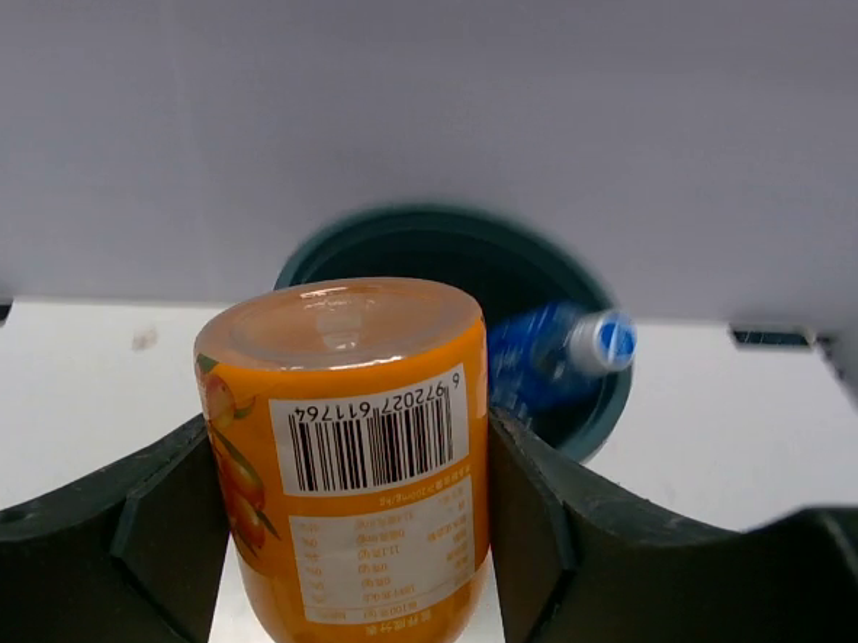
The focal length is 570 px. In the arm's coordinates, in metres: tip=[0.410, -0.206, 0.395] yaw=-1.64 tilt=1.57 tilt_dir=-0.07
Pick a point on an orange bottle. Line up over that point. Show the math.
Orange bottle: at (343, 388)
Where the gripper would land: (362, 417)
Gap right in the picture ≈ -0.007 m
Gap up in the picture ≈ -0.028 m, ignoring height (the point only appears above the landing spot because of the viewpoint)
Picture right, in the arm's axes = (cos(yaw), sin(yaw)) = (cos(-1.64), sin(-1.64)) = (-0.069, -0.998)
Picture up, in the arm's axes = (-sin(yaw), cos(yaw)) = (0.998, -0.069)
Move = gap right × picture right + gap up × picture up = -0.007 × (-0.069, -0.998) + (-0.028) × (0.998, -0.069) = (-0.027, 0.009) m
New position = tip + move = (0.410, -0.206) + (-0.027, 0.009) = (0.383, -0.197) m
Length of the move = √((-0.027)² + 0.009²) = 0.028 m
Lined up before the move (within 0.02 m)? 0.028 ≥ 0.02, so no
